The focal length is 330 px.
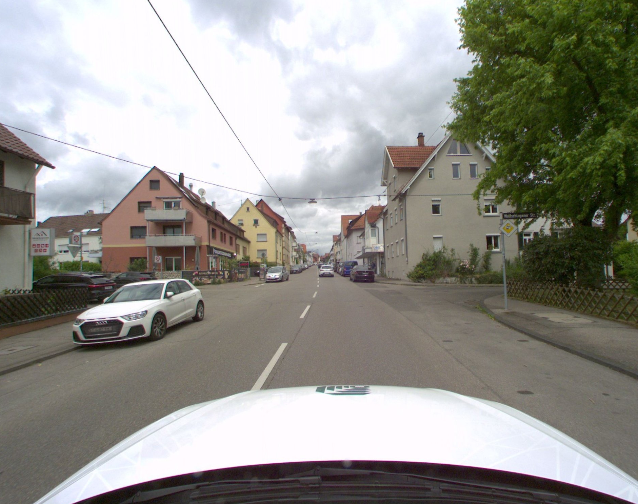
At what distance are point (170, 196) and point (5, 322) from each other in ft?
103

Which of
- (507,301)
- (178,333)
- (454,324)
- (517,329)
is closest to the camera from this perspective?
(517,329)

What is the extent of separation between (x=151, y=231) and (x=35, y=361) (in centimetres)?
3400

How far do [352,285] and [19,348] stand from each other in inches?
736

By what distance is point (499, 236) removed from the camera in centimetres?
2592

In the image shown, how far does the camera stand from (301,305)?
12671mm

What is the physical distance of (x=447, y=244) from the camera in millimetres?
25866

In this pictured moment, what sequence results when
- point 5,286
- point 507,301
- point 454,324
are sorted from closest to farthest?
1. point 454,324
2. point 507,301
3. point 5,286

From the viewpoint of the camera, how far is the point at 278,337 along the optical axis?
278 inches

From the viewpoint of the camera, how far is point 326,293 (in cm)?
1762

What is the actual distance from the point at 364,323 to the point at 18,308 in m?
9.71

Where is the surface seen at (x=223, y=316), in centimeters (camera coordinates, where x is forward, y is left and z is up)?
(1126, 318, -216)

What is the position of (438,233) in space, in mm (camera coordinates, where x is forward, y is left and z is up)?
(25980, -9736, 1450)

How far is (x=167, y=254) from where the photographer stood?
37738 millimetres

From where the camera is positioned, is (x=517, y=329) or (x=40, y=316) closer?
(x=517, y=329)

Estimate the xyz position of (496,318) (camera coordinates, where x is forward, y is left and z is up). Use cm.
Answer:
(864, -488, -178)

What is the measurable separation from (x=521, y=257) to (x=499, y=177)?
3645mm

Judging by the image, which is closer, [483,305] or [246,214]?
[483,305]

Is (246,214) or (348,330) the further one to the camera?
(246,214)

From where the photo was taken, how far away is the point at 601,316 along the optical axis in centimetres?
801

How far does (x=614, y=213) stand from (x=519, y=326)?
5754 millimetres

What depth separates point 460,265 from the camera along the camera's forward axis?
2471 centimetres

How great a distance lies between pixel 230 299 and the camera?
17.6 meters
